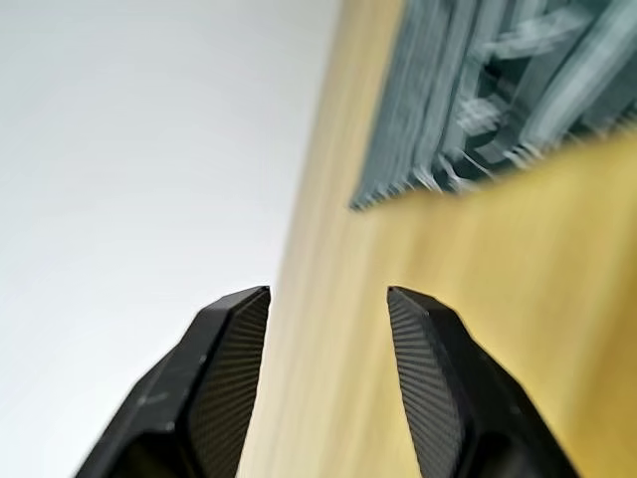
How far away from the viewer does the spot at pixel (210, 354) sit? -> 63 millimetres
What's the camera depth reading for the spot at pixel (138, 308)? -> 602 millimetres
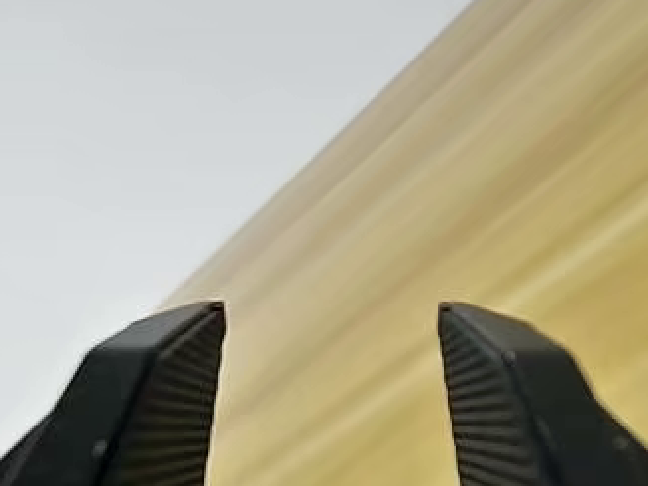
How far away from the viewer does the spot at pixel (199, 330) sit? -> 85 millimetres
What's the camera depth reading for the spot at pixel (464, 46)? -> 480 millimetres
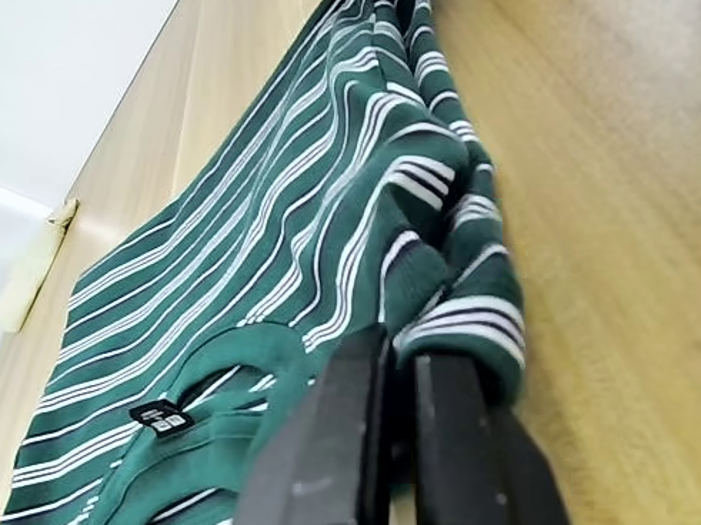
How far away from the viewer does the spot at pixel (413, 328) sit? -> 87 millimetres
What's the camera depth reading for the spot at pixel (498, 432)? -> 64 millimetres
